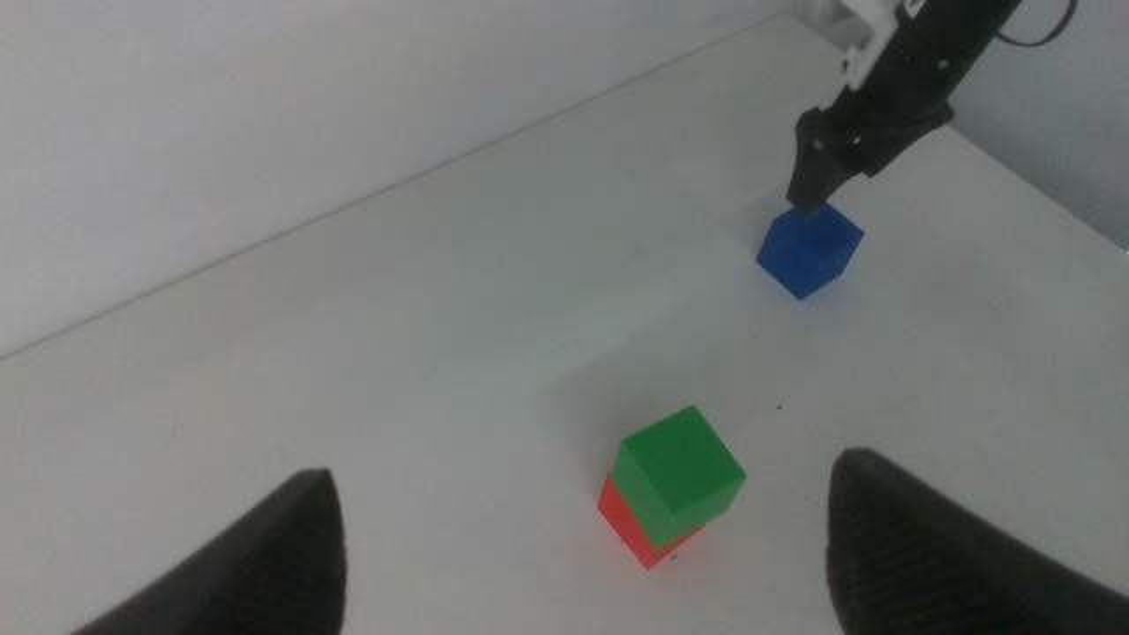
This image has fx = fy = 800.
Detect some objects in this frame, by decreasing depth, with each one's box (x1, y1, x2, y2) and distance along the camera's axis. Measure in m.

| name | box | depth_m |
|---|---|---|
| red cube | [598, 474, 700, 570] | 0.494 |
| green cube | [612, 406, 746, 549] | 0.423 |

